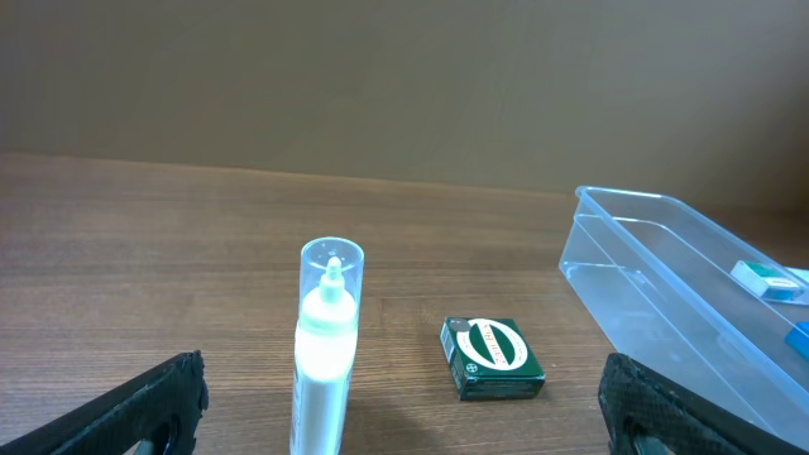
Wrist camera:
What's the horizontal offset of the container at [650, 257] from the tool tip in this view? [m] Round it. Use signs: + is right.
+0.20
how much further forward from the gripper tips to the green box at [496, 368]
[m] Round it.
0.15
What lateral offset separates the green box from the gripper's fingertips? [m] Round it. Use signs: + is right.
+0.07
Identify whether the bottle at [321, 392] is left or right of the gripper in the image.
left
As seen by the hand camera, should the hand move up or down to line up on the bottle?
down
How far should I advance the hand so its fingertips are level with the container at [650, 257]? [m] Round it.
0.22
Quick one: depth of the bottle? [m] Round it.
0.18
